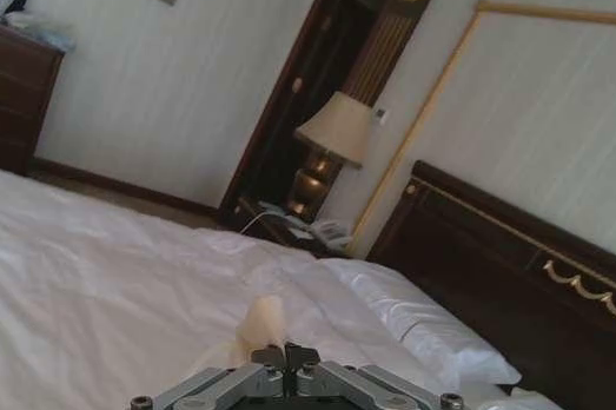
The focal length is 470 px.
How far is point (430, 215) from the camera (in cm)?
223.1
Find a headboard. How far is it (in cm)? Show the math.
Pixel: (545, 296)
Edges: (498, 348), (573, 236)
Apparent size = sqrt((573 - 498)**2 + (348 - 236)**2) = 135 px
Physical size ~ 51.1 cm
Distance from the camera = focal length * physical size / apparent size = 470 * 51.1 / 135 = 177.9 cm
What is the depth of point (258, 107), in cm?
377.1
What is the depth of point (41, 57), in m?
2.534
